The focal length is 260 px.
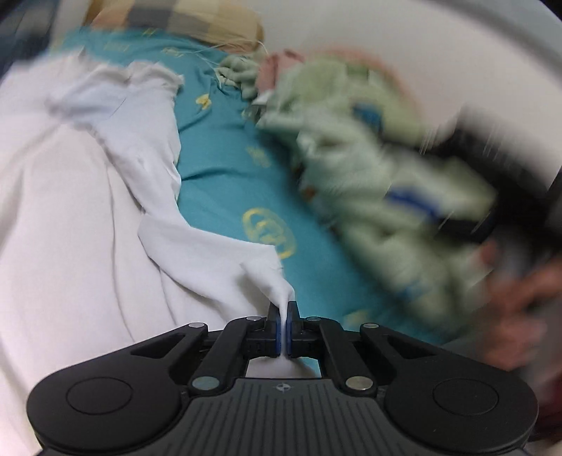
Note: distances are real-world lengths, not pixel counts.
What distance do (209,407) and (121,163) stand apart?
0.830 feet

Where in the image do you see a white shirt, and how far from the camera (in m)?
[88, 196], 0.182 m

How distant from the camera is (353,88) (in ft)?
1.269

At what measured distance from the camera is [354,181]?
0.344m

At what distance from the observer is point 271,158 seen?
47.1cm

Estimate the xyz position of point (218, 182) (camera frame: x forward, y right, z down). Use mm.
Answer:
(315, -82, -77)

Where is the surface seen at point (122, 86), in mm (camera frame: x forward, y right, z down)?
(285, -243, -240)

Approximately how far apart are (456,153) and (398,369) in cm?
15.4

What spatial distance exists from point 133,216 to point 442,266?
384 mm

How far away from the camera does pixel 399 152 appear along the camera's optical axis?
1.197 ft

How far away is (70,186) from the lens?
0.576 feet

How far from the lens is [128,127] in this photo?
24.8 centimetres

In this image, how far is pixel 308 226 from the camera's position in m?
0.393

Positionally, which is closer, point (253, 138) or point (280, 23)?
point (253, 138)

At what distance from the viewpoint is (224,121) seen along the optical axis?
437mm

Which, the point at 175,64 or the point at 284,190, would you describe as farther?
the point at 175,64

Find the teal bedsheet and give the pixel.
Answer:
[225, 168]

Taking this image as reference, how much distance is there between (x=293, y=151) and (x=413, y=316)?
14.83 inches
